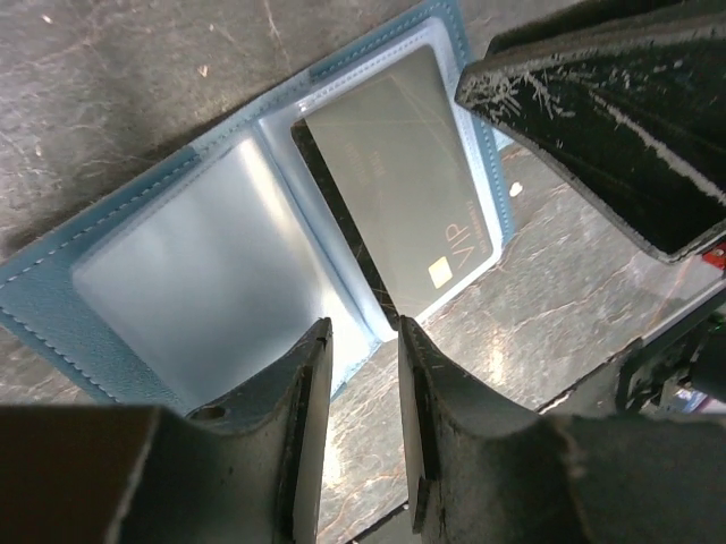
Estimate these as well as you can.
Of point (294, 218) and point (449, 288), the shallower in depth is point (294, 218).
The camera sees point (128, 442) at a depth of 34 millimeters.
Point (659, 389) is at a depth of 346 millimeters.
